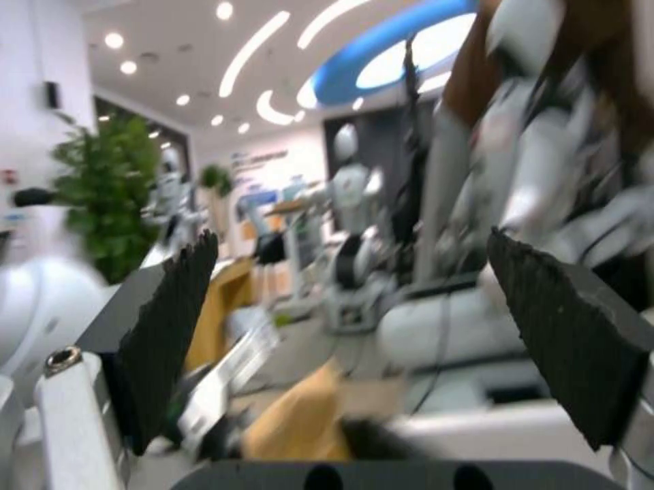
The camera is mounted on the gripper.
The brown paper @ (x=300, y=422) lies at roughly 0.24 m from the camera.
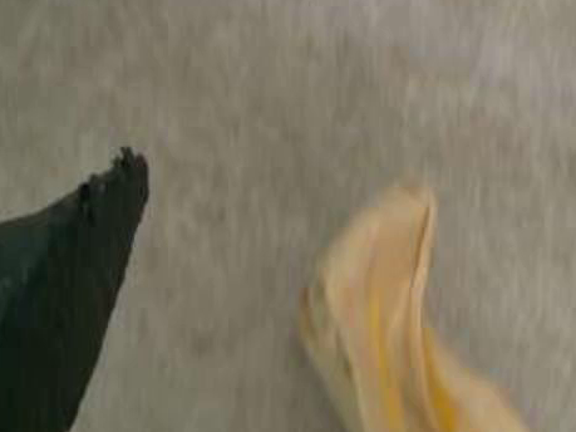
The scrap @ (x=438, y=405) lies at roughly 0.29 m from the camera.
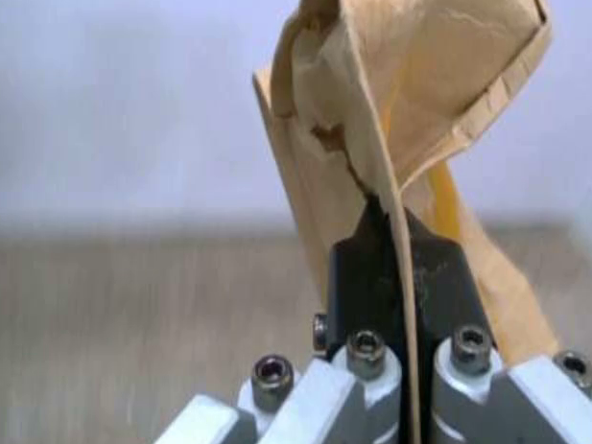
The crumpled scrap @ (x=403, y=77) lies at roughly 0.14 m from the camera.
